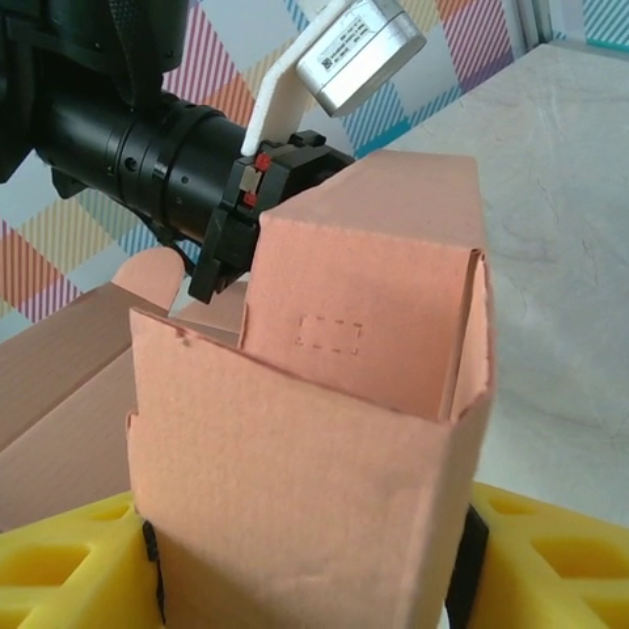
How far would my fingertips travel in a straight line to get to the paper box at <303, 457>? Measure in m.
About 0.036 metres.
